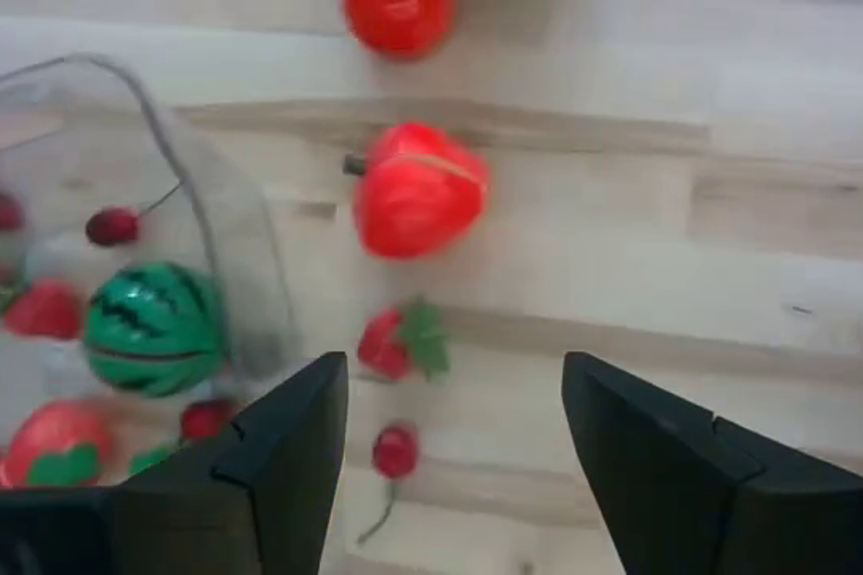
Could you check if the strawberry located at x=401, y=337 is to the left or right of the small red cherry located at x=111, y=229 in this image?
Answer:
right
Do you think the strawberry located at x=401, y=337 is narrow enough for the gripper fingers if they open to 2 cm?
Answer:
No
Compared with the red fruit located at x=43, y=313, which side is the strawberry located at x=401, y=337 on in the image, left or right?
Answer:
right
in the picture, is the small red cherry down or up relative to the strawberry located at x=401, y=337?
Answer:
up
